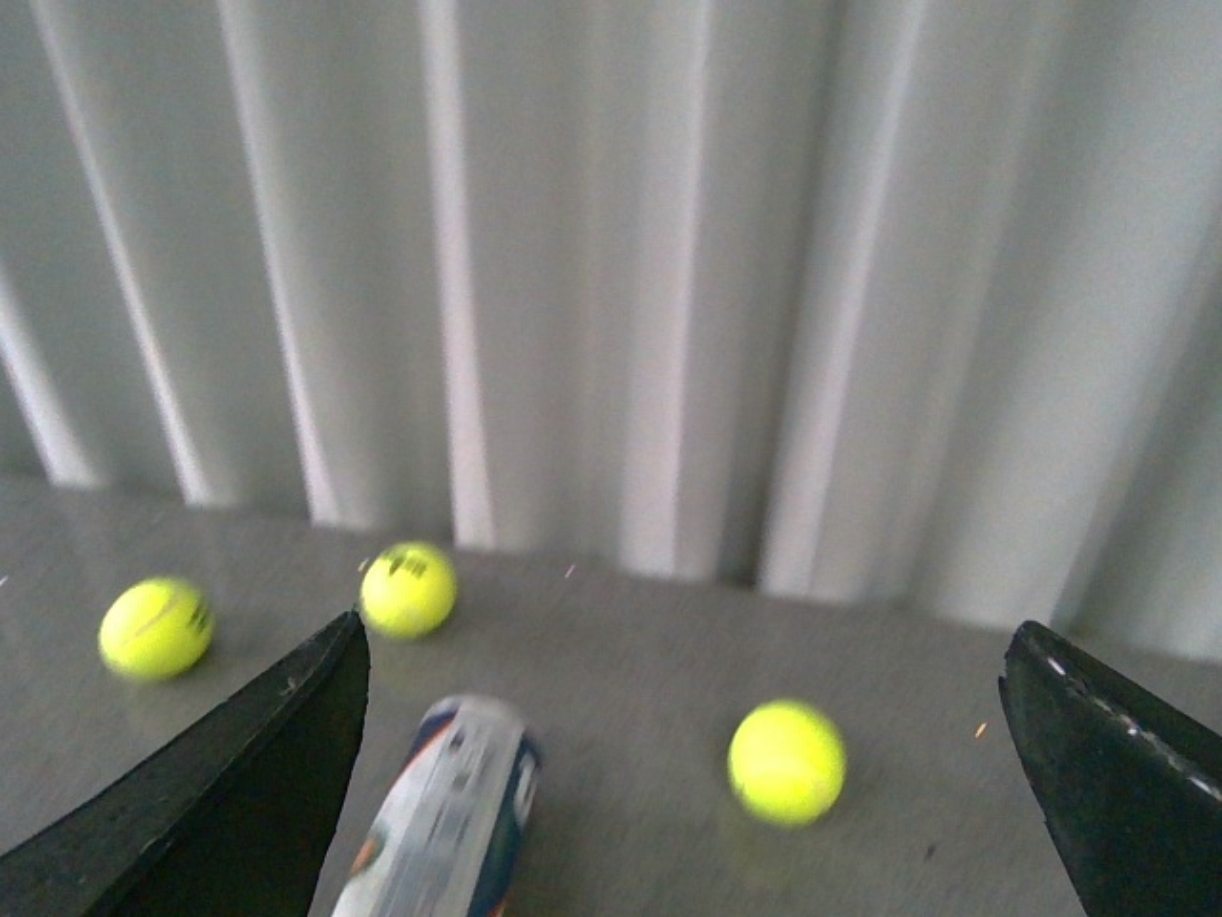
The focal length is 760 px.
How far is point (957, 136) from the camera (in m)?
0.47
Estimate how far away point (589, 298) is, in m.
0.58
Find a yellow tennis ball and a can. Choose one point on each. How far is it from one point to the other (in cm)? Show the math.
Yellow tennis ball: at (787, 749), depth ≈ 43.9 cm
Can: at (440, 851), depth ≈ 35.8 cm
Difference across the image ≈ 18.4 cm
Depth difference = 43.9 - 35.8 = 8.1 cm
Distance = √(difference across the image² + depth difference²) = √(18.4² + 8.1²) = 20.1 cm
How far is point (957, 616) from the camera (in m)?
0.66
